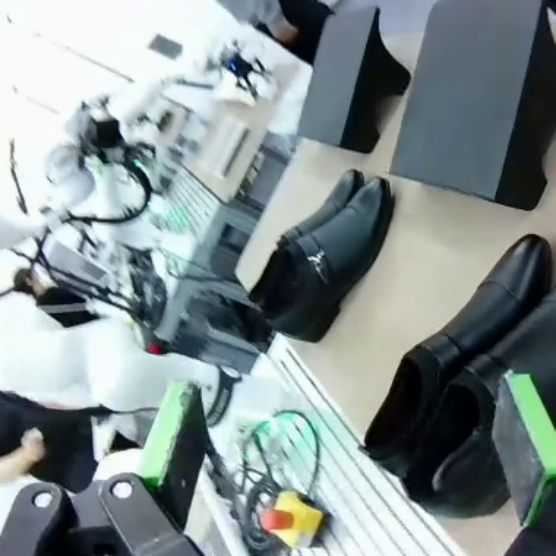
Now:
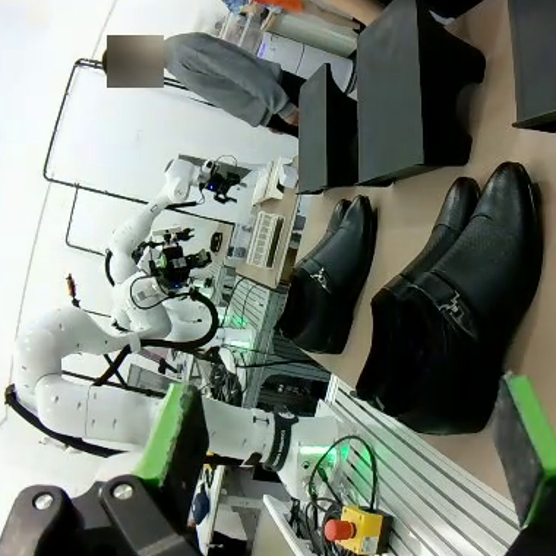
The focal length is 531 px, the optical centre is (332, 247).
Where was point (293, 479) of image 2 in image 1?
[225, 439]
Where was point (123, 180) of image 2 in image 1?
[86, 40]
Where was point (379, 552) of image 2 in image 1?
[311, 546]
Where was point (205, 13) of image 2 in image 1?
out of view
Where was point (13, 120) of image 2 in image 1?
out of view
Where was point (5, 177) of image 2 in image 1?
out of view
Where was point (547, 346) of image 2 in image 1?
out of view
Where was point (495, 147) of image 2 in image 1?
out of view
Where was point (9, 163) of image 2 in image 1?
out of view
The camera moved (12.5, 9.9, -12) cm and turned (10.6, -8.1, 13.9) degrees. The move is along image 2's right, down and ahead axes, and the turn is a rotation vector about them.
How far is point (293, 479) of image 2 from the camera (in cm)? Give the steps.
In image 1: (225, 439)
Lens distortion: too large to triangulate
Depth by eye ~ 104.5 cm
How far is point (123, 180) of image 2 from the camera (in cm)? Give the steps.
In image 1: (86, 40)
Lens distortion: too large to triangulate
Depth by eye ~ 434.8 cm
